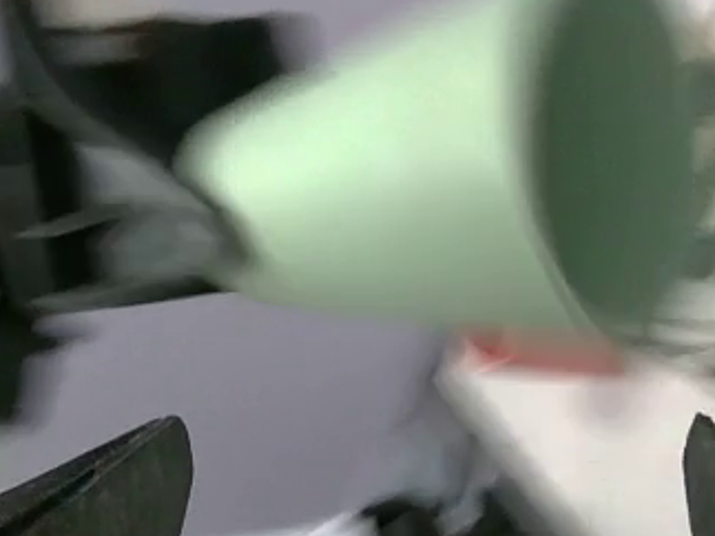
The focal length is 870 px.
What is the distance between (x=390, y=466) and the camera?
3.087 ft

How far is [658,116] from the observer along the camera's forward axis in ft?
0.585

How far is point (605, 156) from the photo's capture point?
181mm

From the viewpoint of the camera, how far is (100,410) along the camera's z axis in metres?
0.833

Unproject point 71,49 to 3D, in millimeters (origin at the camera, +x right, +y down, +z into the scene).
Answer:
(-89, -68, 291)

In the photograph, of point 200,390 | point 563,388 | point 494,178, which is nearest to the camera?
point 494,178

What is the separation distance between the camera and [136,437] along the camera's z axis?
13.4 centimetres

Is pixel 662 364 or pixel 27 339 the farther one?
pixel 662 364

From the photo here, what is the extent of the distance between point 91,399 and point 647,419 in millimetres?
509

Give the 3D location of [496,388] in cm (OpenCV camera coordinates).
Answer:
(12.7, 11.0, 77.9)

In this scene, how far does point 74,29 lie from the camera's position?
0.302 meters

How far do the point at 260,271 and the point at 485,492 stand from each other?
0.568 metres

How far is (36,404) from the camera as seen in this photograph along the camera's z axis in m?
0.418

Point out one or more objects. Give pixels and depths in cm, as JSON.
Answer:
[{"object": "cup", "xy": [448, 171], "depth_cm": 16.4}]

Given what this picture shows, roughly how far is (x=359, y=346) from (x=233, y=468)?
179 mm

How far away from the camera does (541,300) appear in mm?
167

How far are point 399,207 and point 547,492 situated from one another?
549 millimetres

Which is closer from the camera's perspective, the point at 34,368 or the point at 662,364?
the point at 34,368
